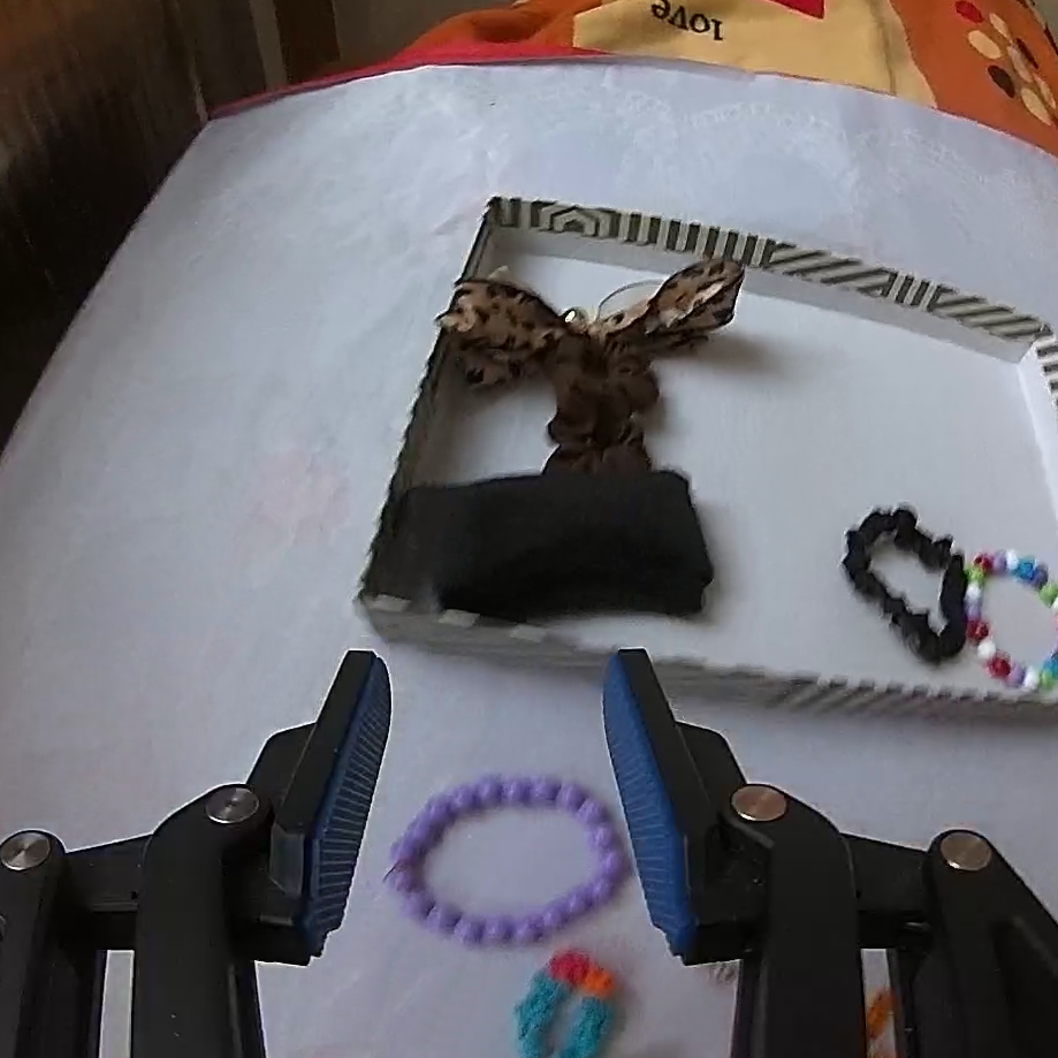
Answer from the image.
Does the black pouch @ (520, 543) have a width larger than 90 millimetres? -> No
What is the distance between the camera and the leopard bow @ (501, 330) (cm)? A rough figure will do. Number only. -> 27
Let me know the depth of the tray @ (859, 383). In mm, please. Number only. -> 319
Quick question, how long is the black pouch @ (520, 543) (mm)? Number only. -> 111
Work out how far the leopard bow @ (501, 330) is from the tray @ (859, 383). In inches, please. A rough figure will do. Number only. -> 7
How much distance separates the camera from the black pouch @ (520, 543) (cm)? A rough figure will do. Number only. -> 23
